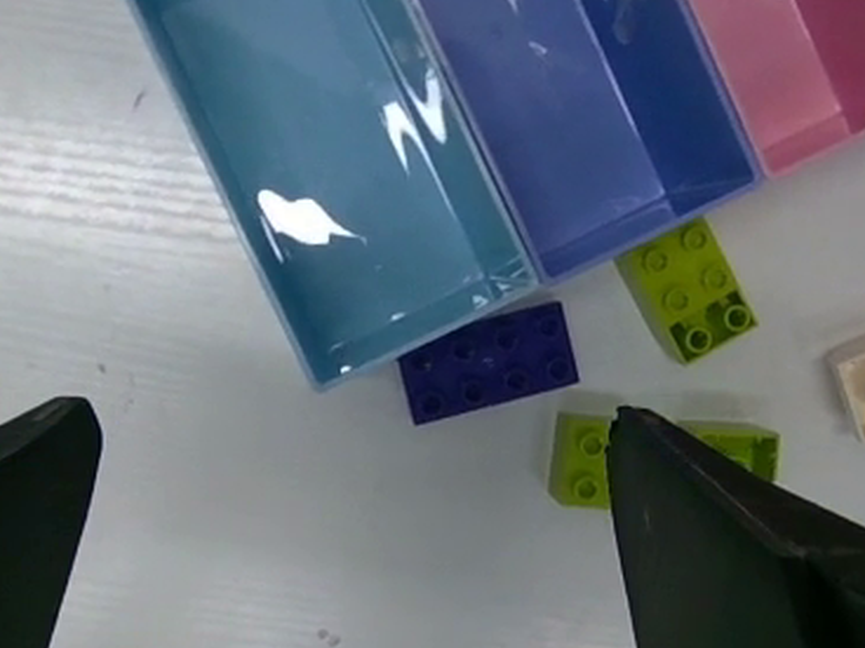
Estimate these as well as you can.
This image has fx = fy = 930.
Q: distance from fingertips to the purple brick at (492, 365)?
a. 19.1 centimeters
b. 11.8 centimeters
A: a
